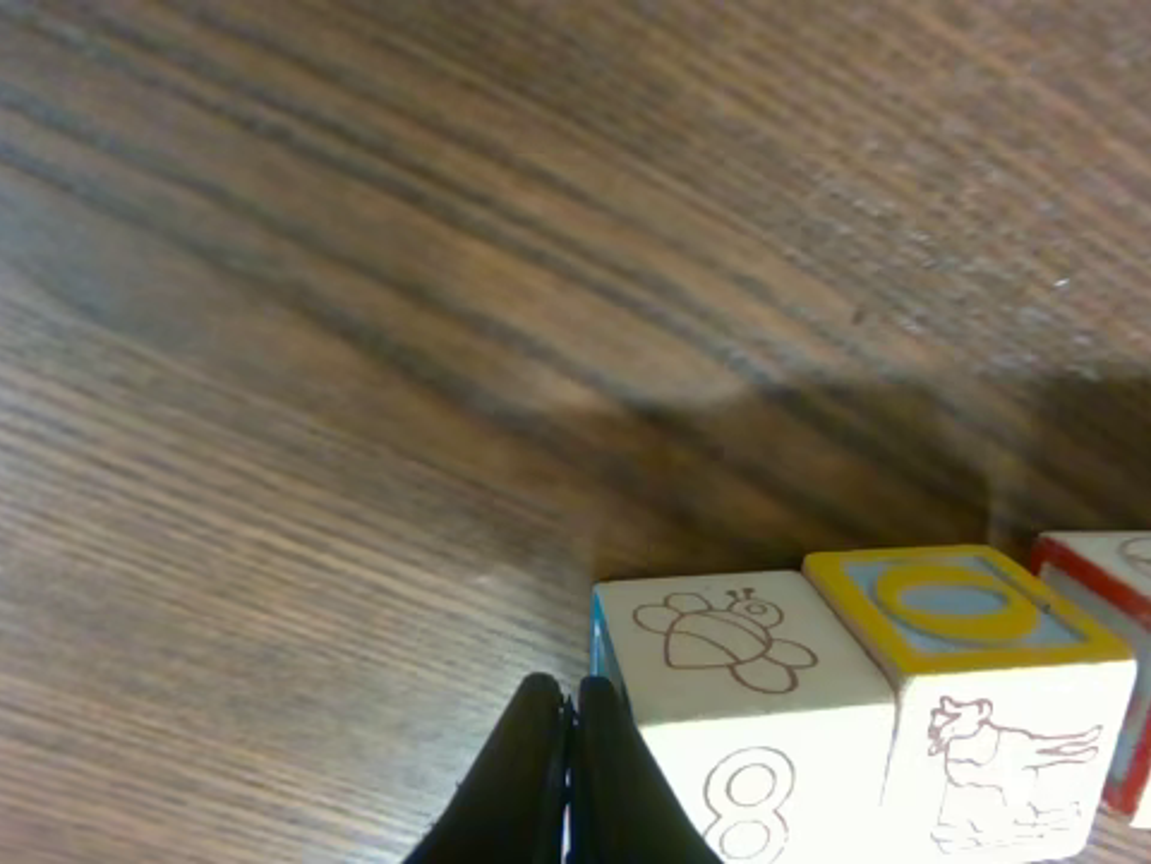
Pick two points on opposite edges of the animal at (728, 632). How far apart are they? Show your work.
True size: about 2.3 cm
Edge pixels: (635, 607), (813, 656)
Size in the image = sqrt((813 - 635)^2 + (656 - 607)^2) = 185 px
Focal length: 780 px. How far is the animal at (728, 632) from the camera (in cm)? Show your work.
Depth = focal length * true size / size in the image = 780 * 2.3 / 185 = 9.7 cm
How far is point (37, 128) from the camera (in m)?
0.086
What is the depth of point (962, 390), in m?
0.109
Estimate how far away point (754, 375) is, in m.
0.105
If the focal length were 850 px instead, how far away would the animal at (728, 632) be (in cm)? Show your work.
Depth = focal length * true size / size in the image = 850 * 2.3 / 185 = 10.6 cm
